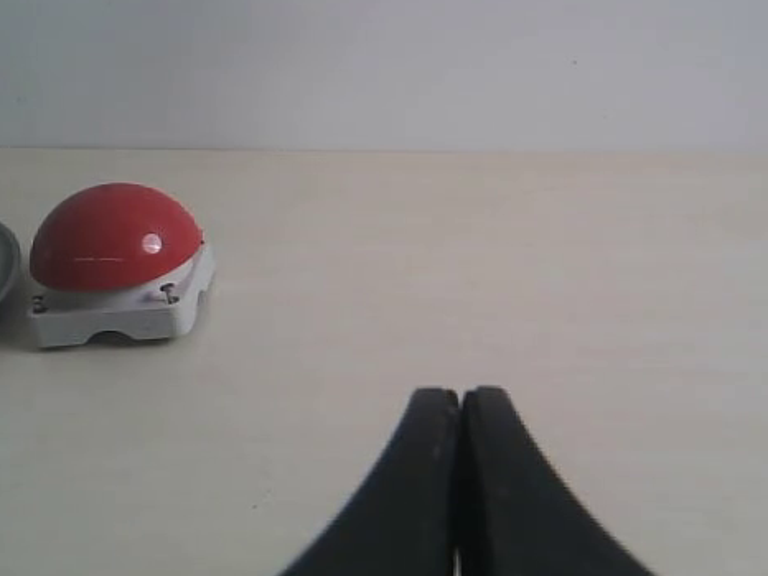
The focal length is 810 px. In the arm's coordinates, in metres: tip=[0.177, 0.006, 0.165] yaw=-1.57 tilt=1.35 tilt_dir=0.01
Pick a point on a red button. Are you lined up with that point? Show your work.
Red button: at (116, 236)
Where the gripper would land if lowered vertically: below the image
Offset right in the image: about -0.191 m
Offset up in the image: about 0.297 m
Image right, in the arm's axes = (cos(yaw), sin(yaw)) = (cos(-1.57), sin(-1.57)) = (0.001, -1.000)
Image up, in the arm's axes = (-sin(yaw), cos(yaw)) = (1.000, 0.001)
Move = offset right * image right + offset up * image up = -0.191 * (0.001, -1.000) + 0.297 * (1.000, 0.001) = (0.297, 0.191) m
Goal = tip + move = (0.177, 0.006) + (0.297, 0.191) = (0.474, 0.197) m
Length of the move = sqrt(0.297^2 + 0.191^2) = 0.353 m
Lined up (within 0.02 m)? 0.353 >= 0.02, so no
